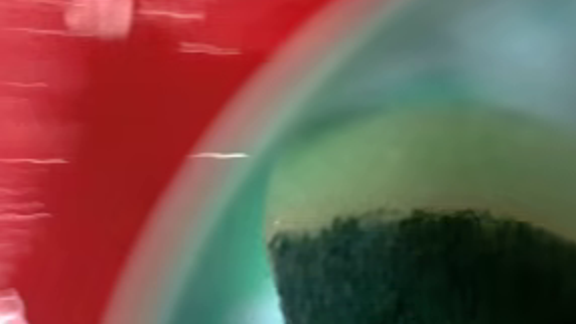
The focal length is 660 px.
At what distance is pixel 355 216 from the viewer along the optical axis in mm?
97

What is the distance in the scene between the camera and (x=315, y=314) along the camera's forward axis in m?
0.099

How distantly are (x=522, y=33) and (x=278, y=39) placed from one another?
35 mm

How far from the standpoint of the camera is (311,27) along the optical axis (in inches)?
3.64

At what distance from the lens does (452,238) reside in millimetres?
95

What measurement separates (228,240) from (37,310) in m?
0.030

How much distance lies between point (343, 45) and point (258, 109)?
15mm

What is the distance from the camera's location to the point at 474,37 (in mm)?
91

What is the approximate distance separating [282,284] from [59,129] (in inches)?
1.49

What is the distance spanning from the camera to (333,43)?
93 mm

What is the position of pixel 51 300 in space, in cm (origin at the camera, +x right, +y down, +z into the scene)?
(-3.4, 2.0, 10.3)

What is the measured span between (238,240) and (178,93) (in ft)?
0.075

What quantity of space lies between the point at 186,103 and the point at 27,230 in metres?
0.029

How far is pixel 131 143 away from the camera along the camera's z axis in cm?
9.8

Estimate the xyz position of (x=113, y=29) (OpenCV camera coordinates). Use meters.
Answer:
(-0.023, -0.018, 0.094)

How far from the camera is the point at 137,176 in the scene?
98 millimetres

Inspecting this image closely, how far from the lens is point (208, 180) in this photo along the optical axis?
98mm

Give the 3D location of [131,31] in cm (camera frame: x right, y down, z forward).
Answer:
(-2.0, -1.8, 9.4)
